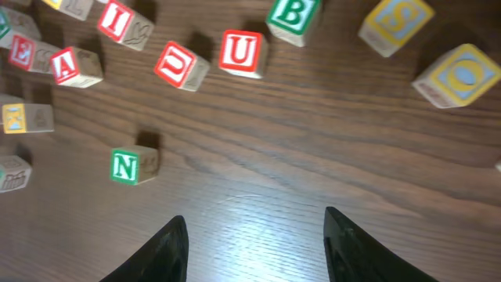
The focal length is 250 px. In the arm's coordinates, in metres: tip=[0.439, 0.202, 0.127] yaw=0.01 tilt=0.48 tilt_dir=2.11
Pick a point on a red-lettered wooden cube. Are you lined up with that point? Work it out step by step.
Red-lettered wooden cube: at (182, 67)
Where the gripper would land: (287, 176)
Error right in the image ≈ -0.082 m
Error up in the image ≈ 0.091 m
Image right, in the arm's axes = (cos(yaw), sin(yaw)) = (cos(0.01), sin(0.01)) = (1.000, 0.010)
Image up, in the arm's axes = (-sin(yaw), cos(yaw)) = (-0.010, 1.000)
Move = error right × image right + error up × image up = -0.082 × (1.000, 0.010) + 0.091 × (-0.010, 1.000) = (-0.083, 0.090) m
Goal = tip + move = (0.439, 0.202) + (-0.083, 0.090) = (0.356, 0.292) m
Length of the move = √((-0.083)² + 0.090²) = 0.122 m
Lined up (within 0.02 m)? 0.122 ≥ 0.02, so no
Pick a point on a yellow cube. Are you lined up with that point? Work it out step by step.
Yellow cube: at (463, 74)
Where the gripper would land: (287, 176)
Error right in the image ≈ 0.115 m
Error up in the image ≈ 0.075 m
Image right, in the arm's axes = (cos(yaw), sin(yaw)) = (cos(0.01), sin(0.01)) = (1.000, 0.010)
Image up, in the arm's axes = (-sin(yaw), cos(yaw)) = (-0.010, 1.000)
Move = error right × image right + error up × image up = 0.115 × (1.000, 0.010) + 0.075 × (-0.010, 1.000) = (0.114, 0.076) m
Goal = tip + move = (0.439, 0.202) + (0.114, 0.076) = (0.553, 0.278) m
Length of the move = √(0.114² + 0.076²) = 0.137 m
Lined up (within 0.02 m)? 0.137 ≥ 0.02, so no
